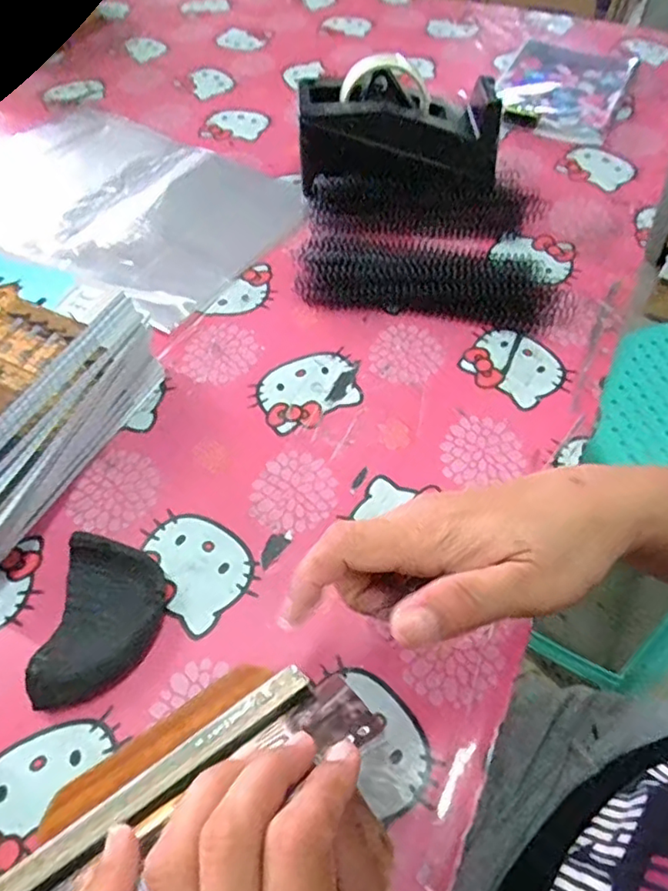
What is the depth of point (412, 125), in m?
0.559
